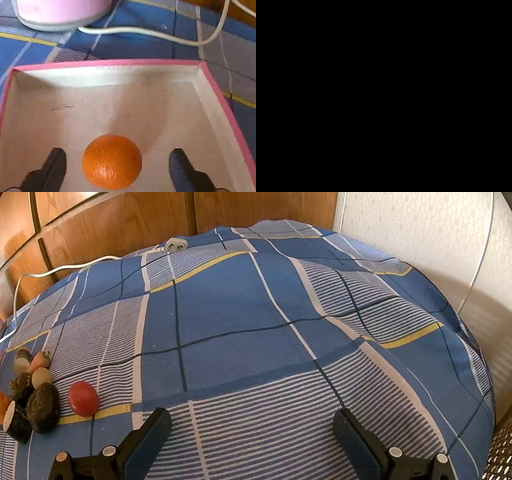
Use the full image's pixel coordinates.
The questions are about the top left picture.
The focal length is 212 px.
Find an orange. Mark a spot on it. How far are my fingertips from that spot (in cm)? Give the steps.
Where the fingertips would meet: pixel (116, 151), depth ≈ 13.1 cm
Orange: pixel (112, 162), depth ≈ 12.1 cm
Forward = object depth − fingertip depth = 12.1 − 13.1 = -1.0 cm
Right of the fingertips ≈ -0.2 cm
Down from the fingertips ≈ 0.5 cm
Total distance = √(forward² + right² + down²) = √((-1.0)² + (-0.2)² + 0.5²) = 1.1 cm
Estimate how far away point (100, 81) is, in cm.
19.5
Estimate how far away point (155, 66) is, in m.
0.193
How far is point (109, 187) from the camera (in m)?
0.126
